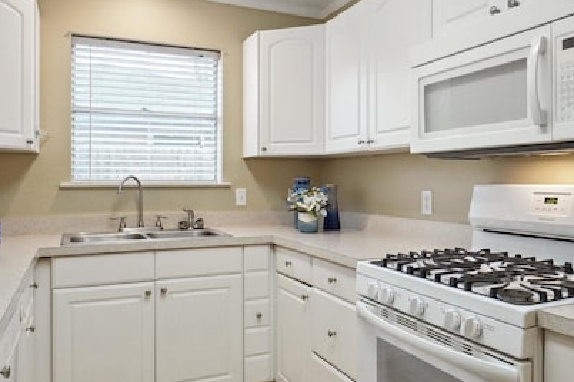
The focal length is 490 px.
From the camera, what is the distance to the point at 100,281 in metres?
2.30

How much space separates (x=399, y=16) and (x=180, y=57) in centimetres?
153

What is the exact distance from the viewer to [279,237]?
2586 mm

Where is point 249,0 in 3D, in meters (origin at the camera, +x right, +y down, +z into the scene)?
(-0.25, -1.26, 3.23)

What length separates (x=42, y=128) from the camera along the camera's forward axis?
2.79 meters

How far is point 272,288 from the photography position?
265cm

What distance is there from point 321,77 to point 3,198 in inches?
74.7

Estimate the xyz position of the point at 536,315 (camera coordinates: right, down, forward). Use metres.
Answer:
(0.59, 0.29, 1.15)

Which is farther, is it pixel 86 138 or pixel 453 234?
pixel 86 138

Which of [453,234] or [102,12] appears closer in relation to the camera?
[453,234]

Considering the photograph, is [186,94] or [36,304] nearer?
[36,304]

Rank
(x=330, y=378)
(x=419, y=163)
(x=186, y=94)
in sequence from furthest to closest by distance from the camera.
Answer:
(x=186, y=94), (x=419, y=163), (x=330, y=378)

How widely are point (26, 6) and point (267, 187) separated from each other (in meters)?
1.71

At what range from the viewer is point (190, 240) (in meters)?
2.47

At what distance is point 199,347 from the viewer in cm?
250

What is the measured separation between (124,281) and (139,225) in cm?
66

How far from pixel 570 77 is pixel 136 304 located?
2.01 meters

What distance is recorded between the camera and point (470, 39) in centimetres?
169

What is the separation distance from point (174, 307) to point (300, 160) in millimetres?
1417

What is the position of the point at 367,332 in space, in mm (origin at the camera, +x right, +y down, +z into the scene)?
(286, 500, 1741)

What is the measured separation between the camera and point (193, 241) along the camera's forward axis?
2.47 metres

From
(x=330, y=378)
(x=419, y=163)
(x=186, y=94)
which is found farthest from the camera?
(x=186, y=94)

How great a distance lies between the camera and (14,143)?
8.11ft
